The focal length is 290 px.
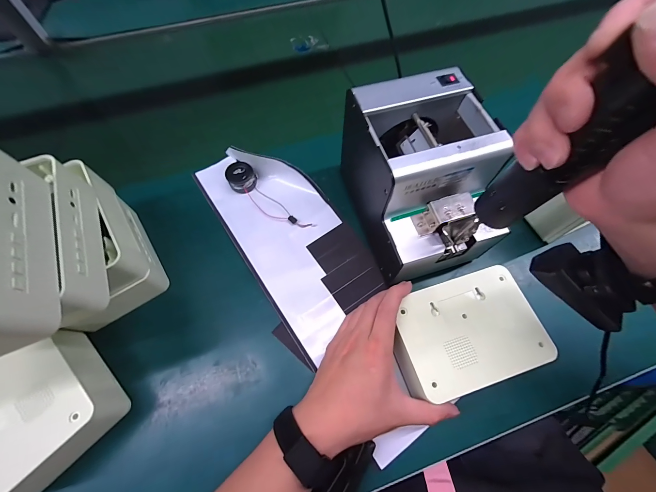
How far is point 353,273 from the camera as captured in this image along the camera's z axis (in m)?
0.36

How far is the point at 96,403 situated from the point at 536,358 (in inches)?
16.16

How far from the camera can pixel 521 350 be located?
0.907 ft

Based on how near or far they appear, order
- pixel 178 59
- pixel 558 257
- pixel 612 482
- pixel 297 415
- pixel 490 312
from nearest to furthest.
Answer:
pixel 558 257 < pixel 297 415 < pixel 490 312 < pixel 178 59 < pixel 612 482

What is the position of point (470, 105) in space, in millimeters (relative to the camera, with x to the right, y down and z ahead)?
(148, -146, 297)

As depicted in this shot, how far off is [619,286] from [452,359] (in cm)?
13.8

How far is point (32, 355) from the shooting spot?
26.0cm

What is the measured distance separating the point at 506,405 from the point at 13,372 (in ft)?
1.59

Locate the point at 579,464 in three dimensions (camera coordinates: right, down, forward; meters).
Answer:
(0.316, 0.276, 0.360)

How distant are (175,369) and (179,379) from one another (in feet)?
0.04

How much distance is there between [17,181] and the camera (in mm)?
209

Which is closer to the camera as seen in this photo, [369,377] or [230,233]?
[369,377]

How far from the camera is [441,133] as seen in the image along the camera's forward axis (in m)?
0.34

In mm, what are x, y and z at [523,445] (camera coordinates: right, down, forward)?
(240, 244, 350)

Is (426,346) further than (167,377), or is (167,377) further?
(167,377)

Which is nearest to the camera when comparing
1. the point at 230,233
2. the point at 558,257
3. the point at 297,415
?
the point at 558,257

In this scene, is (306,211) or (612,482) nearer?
(306,211)

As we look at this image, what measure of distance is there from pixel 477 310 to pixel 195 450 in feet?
1.08

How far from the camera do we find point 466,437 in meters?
0.30

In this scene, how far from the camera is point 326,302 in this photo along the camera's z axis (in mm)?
346

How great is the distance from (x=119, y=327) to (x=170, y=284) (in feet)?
0.24

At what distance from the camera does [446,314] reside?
0.29 meters

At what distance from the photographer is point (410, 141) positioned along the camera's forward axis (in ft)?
1.01
